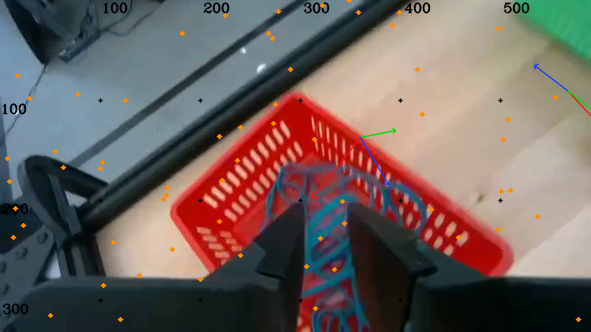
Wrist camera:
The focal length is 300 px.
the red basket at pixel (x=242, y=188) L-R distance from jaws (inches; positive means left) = +2.0
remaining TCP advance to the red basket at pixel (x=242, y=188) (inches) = 3.8
